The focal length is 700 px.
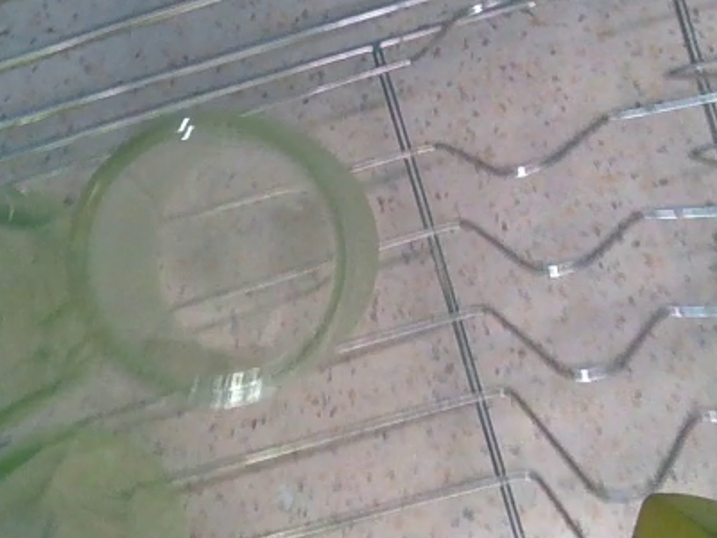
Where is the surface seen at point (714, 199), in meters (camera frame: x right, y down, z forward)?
(0.139, -0.027, 0.288)

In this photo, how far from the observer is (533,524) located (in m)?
0.28

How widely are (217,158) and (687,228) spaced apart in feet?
0.61

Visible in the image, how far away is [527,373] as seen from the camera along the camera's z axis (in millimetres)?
282

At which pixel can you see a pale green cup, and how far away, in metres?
(226, 250), 0.273 metres

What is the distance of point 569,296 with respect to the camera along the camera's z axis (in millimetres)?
283

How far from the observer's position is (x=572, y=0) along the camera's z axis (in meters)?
0.28

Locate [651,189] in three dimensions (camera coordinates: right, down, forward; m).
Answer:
(0.114, -0.031, 0.286)

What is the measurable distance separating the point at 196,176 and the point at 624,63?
0.17 metres

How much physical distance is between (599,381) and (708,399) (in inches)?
1.72

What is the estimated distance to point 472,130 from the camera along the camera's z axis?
0.28m

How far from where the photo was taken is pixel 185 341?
272mm

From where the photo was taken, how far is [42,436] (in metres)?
0.26

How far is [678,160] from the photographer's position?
287 mm

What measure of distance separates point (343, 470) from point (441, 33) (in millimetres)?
177
